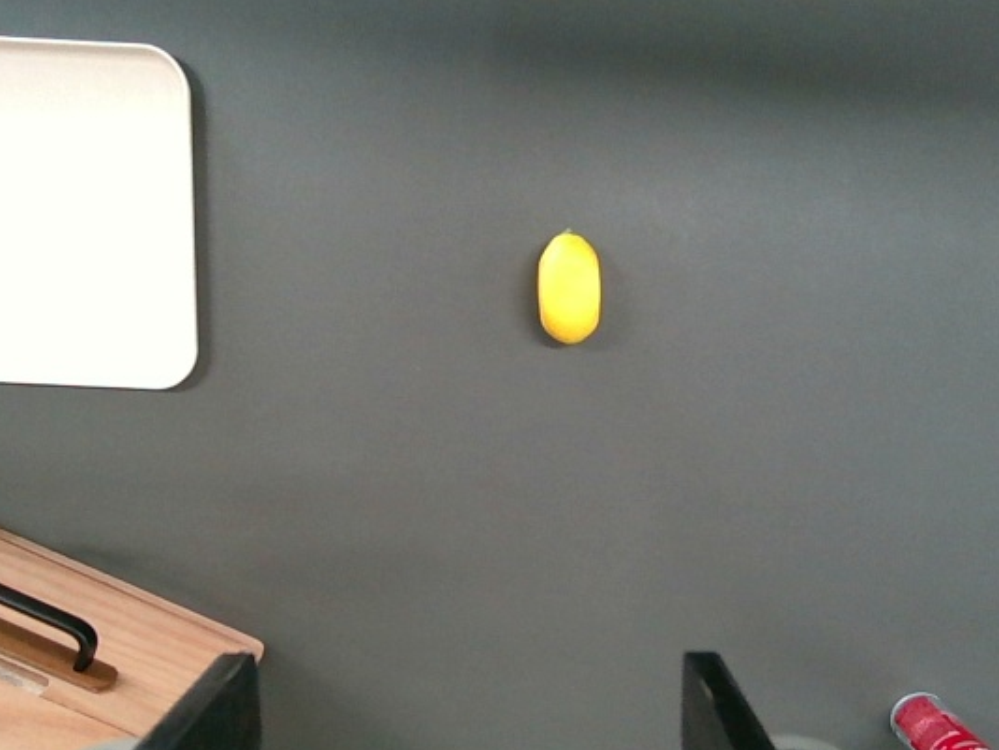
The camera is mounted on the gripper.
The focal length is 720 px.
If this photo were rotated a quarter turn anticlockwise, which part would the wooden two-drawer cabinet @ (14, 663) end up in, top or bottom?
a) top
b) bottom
b) bottom

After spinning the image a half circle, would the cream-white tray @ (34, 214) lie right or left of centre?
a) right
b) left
a) right

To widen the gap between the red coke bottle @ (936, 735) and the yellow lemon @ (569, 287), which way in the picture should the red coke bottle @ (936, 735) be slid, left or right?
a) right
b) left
a) right

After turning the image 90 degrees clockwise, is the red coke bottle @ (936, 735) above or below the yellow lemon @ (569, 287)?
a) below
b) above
a) below

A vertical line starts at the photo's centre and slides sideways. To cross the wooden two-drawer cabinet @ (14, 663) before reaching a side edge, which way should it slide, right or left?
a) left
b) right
a) left

